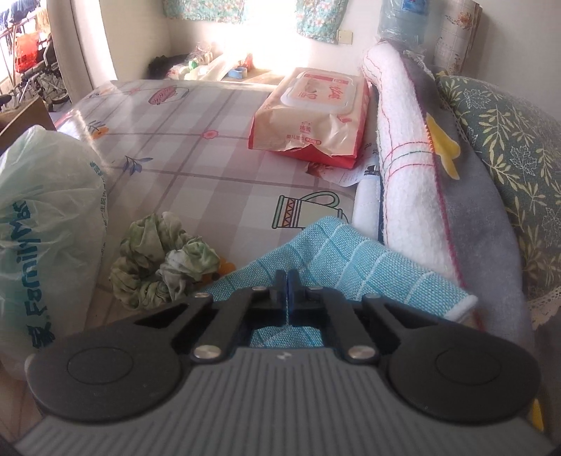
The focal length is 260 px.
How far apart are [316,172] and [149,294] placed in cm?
20.2

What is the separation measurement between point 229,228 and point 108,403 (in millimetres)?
201

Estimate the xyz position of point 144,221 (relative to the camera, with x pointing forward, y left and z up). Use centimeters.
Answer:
(19.7, 11.6, -0.4)

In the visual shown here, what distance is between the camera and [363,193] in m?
0.231

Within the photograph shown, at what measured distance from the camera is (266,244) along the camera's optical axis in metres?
0.223

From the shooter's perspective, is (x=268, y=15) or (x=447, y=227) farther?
(x=268, y=15)

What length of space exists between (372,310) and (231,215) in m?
0.184

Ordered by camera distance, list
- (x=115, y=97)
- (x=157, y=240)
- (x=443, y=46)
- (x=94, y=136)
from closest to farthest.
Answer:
1. (x=157, y=240)
2. (x=94, y=136)
3. (x=115, y=97)
4. (x=443, y=46)

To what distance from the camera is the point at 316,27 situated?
124.3 centimetres

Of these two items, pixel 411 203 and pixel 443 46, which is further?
pixel 443 46

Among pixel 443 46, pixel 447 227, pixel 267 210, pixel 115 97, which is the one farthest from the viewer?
pixel 443 46

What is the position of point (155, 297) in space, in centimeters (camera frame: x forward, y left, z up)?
(17.2, 9.6, -6.0)

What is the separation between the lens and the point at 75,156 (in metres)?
0.197

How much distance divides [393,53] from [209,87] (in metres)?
0.299

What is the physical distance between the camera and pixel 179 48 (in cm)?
167.3

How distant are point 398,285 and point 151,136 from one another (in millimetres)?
344

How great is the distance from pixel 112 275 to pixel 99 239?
5.3 cm

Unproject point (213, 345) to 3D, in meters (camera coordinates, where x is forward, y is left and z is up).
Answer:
(0.058, 0.018, -0.032)

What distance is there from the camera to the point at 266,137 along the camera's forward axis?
25.7cm

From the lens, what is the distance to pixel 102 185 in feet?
0.719

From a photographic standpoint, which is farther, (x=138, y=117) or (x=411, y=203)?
(x=138, y=117)

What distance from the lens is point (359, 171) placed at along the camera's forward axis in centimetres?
25.8

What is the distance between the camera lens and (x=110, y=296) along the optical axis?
0.612 ft
